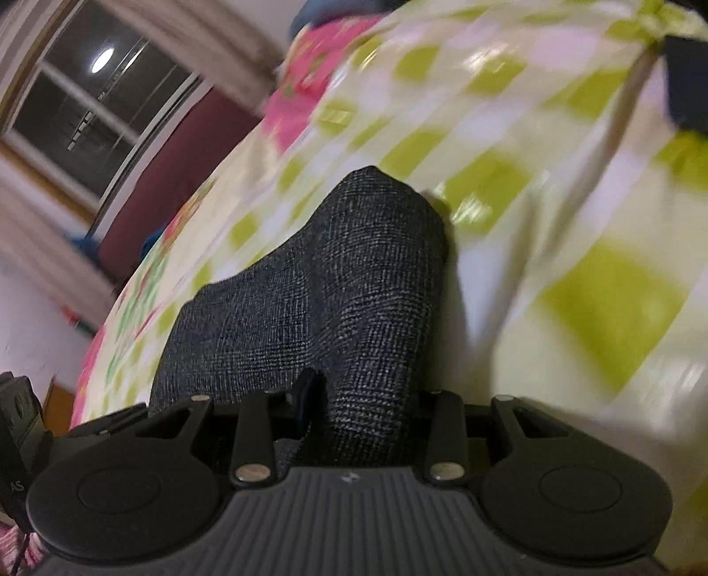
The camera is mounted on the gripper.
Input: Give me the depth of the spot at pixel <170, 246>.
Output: roughly 803 mm
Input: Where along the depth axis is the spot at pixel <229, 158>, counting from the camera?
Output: roughly 855 mm
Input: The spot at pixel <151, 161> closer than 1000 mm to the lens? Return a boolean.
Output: false
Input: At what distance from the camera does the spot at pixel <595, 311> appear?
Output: roughly 102 mm
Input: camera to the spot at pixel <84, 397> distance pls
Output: roughly 878 mm
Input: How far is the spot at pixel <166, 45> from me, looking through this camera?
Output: roughly 1277 mm
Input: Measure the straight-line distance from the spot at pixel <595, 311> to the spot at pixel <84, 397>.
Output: roughly 1360 mm
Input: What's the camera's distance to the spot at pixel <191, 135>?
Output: roughly 1677 mm
